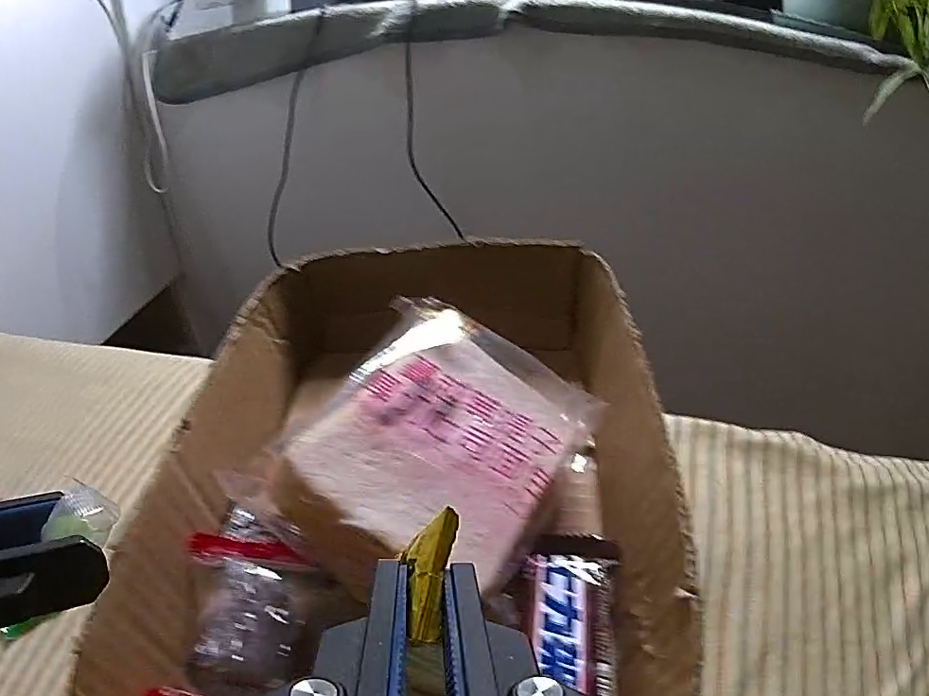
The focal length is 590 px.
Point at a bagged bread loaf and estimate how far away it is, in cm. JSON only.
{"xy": [451, 417], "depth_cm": 20.4}
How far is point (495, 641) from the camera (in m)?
0.095
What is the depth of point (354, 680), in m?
0.085
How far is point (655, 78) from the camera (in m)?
0.398
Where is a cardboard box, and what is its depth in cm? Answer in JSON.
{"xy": [315, 319], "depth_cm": 32.6}
